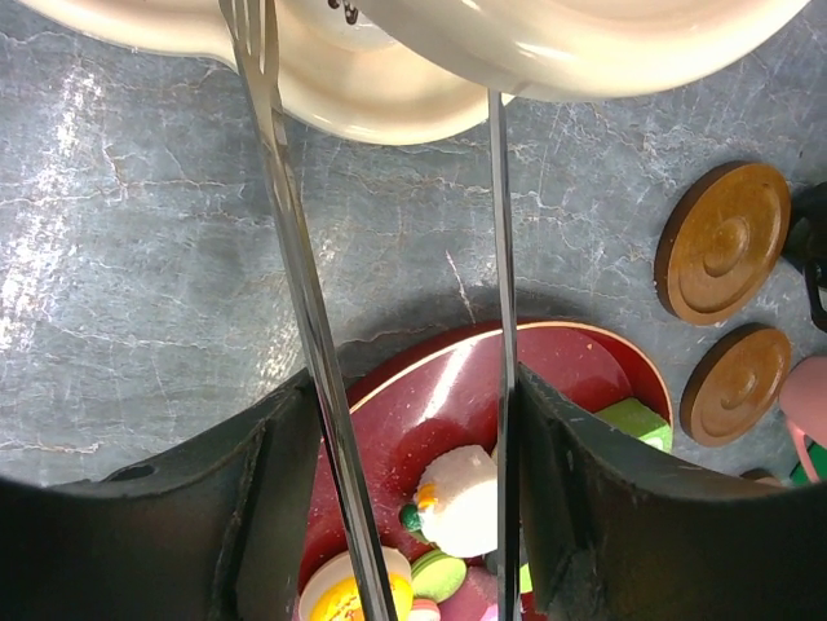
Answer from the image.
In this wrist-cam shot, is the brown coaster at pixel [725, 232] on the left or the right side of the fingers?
right

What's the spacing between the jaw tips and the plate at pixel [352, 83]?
12.3 centimeters

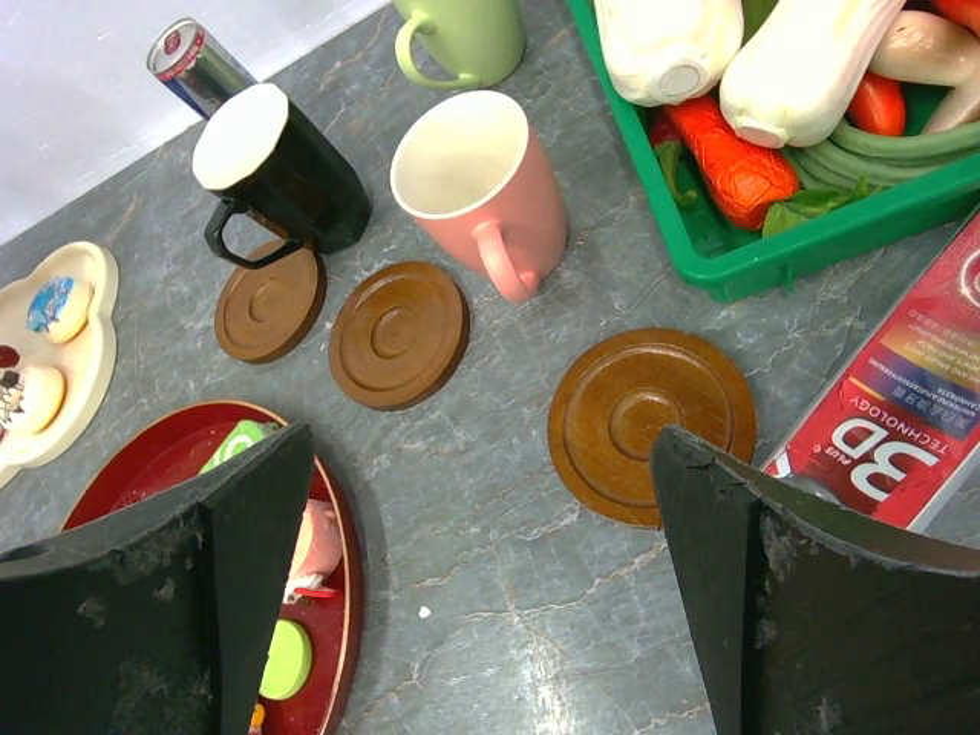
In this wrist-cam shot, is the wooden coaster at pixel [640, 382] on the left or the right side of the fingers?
right

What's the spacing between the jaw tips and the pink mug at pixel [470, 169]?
25.0 centimeters

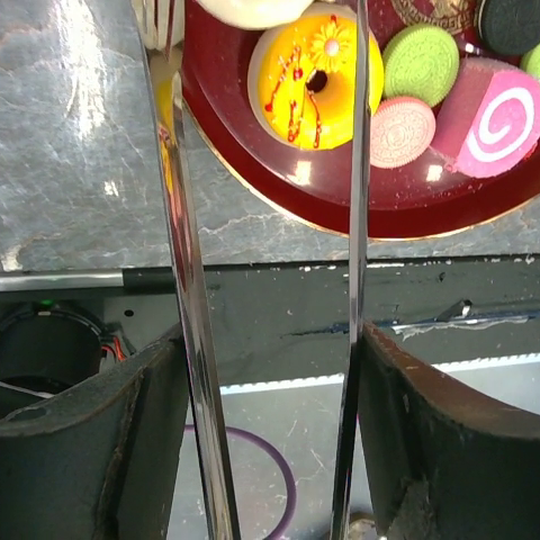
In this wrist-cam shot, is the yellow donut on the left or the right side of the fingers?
right

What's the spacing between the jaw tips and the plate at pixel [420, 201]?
18.9 centimeters

